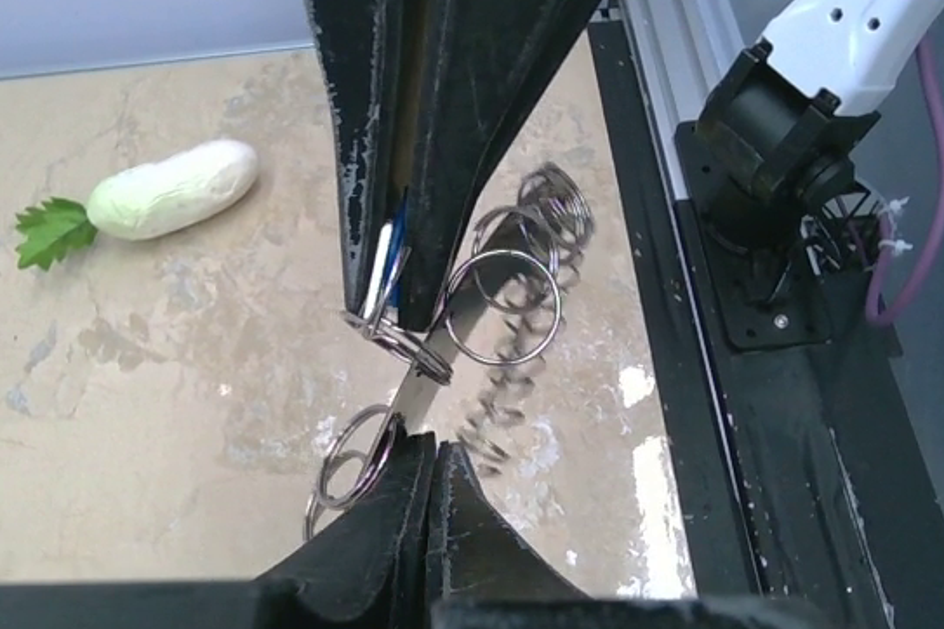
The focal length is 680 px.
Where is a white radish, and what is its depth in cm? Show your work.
Pixel: (152, 200)
Opposite edges: (90, 221), (258, 163)
Span in pixels = √((258 - 90)² + (221 - 163)²) = 178 px
Actual span ≈ 12.9 cm
Distance = focal length × actual span / span in pixels = 680 × 12.9 / 178 = 49.3 cm
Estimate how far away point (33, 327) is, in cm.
50.6
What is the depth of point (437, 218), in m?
0.106
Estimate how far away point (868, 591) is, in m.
0.389
